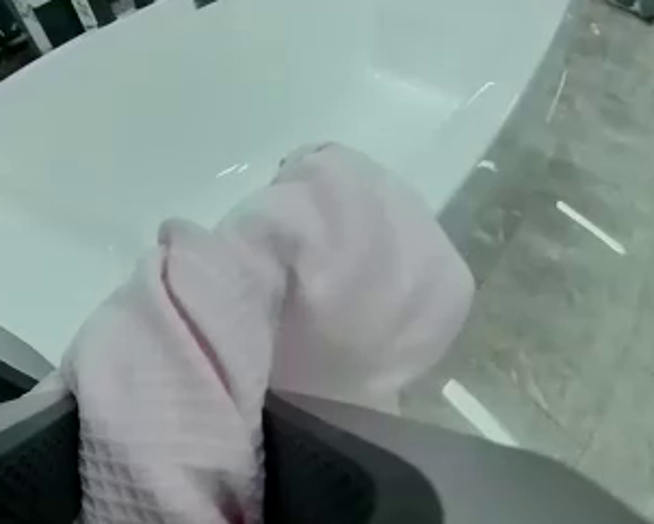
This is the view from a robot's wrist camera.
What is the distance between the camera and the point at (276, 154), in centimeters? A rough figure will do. 90
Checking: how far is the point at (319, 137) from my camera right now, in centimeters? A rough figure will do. 95
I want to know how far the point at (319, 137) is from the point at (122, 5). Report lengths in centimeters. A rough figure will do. 234
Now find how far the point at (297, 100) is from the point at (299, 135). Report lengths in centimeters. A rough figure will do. 10
